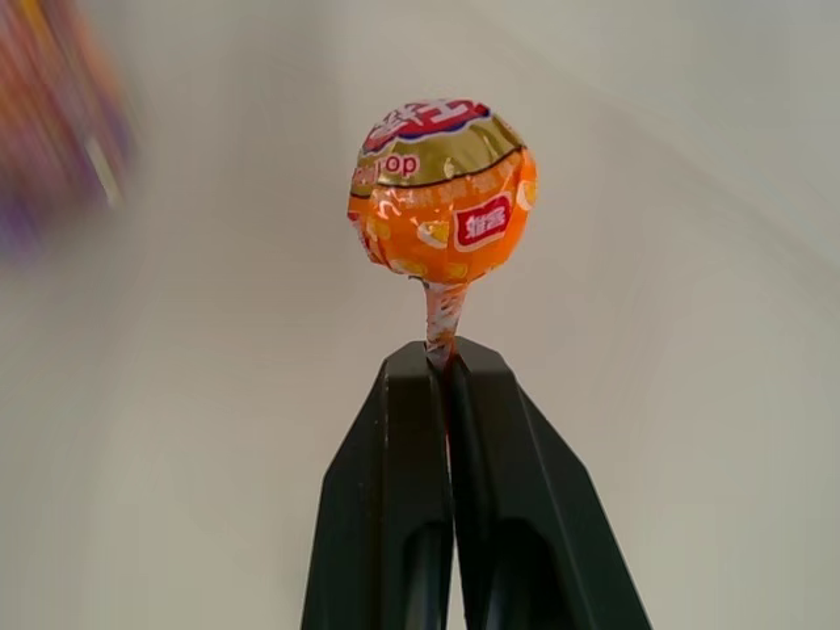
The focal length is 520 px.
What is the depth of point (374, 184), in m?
0.080
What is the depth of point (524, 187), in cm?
8.2
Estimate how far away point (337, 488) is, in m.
0.064
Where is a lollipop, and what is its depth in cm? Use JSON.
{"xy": [444, 176], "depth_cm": 7.6}
